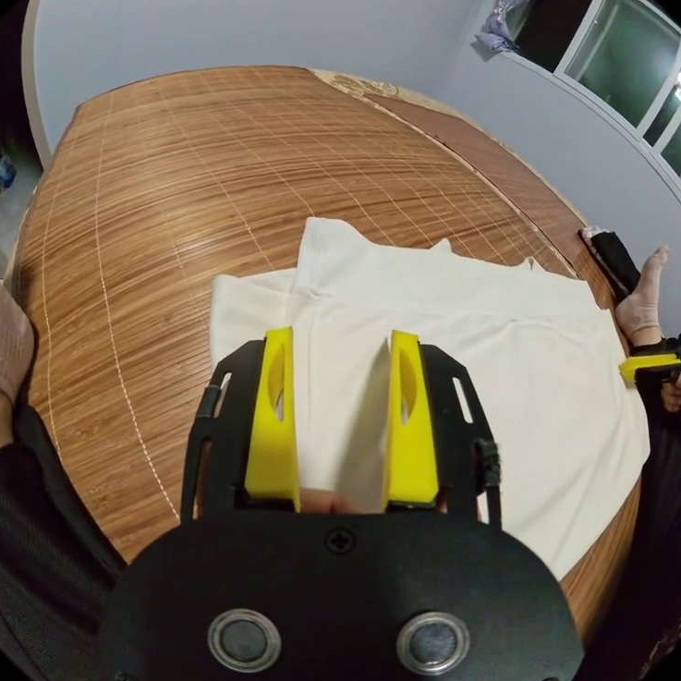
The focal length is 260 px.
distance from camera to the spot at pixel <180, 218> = 21.5 cm
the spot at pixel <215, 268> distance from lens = 20.1 cm
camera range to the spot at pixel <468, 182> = 44.3 cm
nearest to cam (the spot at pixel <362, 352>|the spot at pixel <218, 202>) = the spot at pixel <362, 352>
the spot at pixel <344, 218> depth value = 27.0 cm
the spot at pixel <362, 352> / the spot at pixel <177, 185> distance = 28.2 cm
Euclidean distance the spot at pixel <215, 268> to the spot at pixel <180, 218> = 8.3 cm
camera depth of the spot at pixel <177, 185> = 23.7 cm
